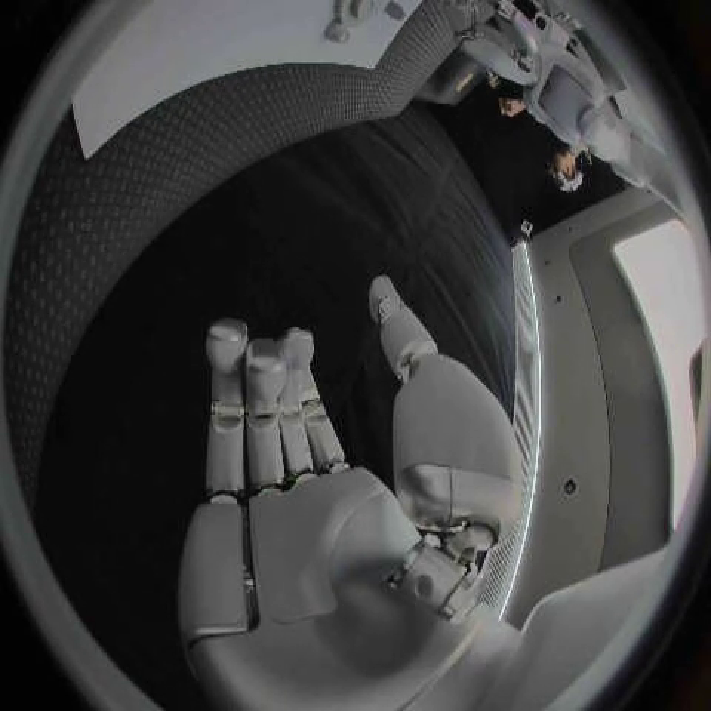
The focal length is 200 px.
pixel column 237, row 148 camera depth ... 168 millimetres
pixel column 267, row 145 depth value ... 209 millimetres
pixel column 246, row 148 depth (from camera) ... 181 millimetres
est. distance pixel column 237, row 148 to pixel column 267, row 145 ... 59 millimetres
